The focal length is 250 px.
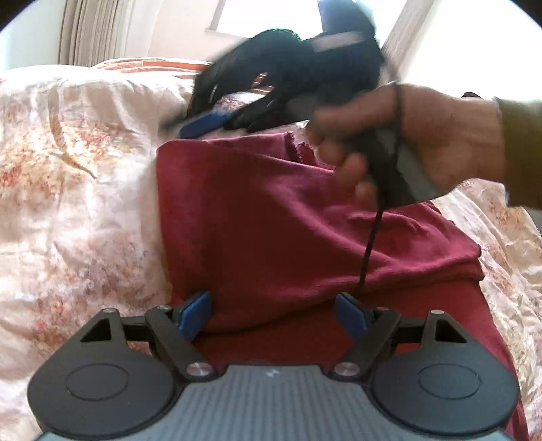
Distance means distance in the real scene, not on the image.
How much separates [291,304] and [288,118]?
137mm

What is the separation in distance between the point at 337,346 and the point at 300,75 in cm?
18.2

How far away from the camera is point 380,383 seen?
52mm

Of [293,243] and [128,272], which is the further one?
[293,243]

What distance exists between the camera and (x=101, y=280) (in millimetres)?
125

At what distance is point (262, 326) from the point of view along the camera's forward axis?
0.520 feet

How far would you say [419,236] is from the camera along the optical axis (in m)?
0.263

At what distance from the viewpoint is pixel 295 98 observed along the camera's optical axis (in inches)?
6.52

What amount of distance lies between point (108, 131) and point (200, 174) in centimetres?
12.7

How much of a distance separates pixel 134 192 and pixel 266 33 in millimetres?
149

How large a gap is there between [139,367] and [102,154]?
0.206m

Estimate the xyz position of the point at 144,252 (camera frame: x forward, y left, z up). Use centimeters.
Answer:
(14.9, 8.7, -0.9)

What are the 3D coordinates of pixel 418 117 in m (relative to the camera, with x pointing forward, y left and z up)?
(0.119, -0.079, 0.068)

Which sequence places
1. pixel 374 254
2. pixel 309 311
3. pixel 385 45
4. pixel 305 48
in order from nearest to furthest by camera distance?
pixel 305 48 < pixel 309 311 < pixel 374 254 < pixel 385 45

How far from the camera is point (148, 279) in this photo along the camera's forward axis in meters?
0.140

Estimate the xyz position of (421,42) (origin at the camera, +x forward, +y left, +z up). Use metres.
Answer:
(1.741, -1.453, 2.000)

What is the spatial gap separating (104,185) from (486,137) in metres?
0.266

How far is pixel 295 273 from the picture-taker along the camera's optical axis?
0.174m

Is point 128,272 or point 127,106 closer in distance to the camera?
point 128,272

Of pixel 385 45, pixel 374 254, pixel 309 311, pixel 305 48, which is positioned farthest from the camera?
pixel 385 45

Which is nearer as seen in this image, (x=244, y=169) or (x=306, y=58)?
(x=306, y=58)

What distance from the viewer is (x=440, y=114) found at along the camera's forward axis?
0.114 metres

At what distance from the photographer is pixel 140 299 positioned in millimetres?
132
